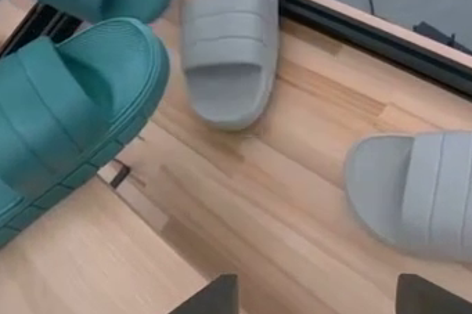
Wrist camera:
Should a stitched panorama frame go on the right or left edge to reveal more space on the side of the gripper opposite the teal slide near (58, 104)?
Right.
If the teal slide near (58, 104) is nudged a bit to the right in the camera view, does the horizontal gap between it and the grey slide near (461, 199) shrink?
Yes.
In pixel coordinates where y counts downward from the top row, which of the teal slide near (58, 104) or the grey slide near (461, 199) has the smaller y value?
The teal slide.
